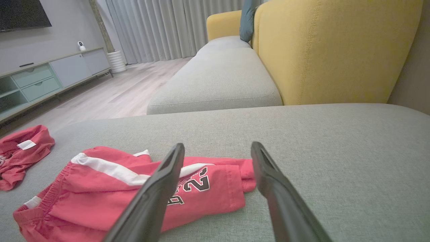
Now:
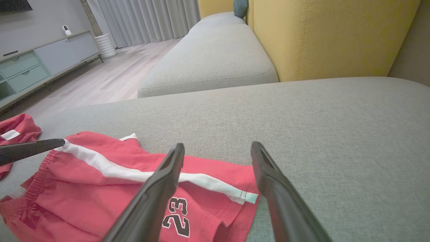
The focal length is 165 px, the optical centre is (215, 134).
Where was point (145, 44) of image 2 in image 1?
[154, 61]
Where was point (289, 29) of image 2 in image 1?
[293, 57]
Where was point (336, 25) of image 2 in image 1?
[337, 55]
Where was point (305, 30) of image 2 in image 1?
[308, 58]
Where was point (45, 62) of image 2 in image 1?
[58, 74]
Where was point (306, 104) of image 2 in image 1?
[310, 128]
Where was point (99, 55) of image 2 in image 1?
[110, 70]
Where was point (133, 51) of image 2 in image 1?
[142, 68]
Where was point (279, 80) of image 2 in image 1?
[283, 102]
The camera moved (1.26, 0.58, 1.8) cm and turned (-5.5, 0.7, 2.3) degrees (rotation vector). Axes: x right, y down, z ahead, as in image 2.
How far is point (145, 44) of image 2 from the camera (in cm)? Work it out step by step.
Match in image 1: (154, 61)
Lens distortion: small
Corrected for the turn = (154, 61) rotated by (5.5, -0.7, -2.3) degrees = (145, 43)
Parallax in y = 43 - 44 = -1 px, too small to triangulate
Depth by eye ≈ 352.7 cm
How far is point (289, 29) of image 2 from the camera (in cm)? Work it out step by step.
Match in image 1: (293, 57)
Lens distortion: small
Corrected for the turn = (293, 57) rotated by (5.5, -0.7, -2.3) degrees = (291, 34)
Parallax in y = 34 - 29 = 5 px, too small to triangulate
Depth by eye ≈ 48.9 cm
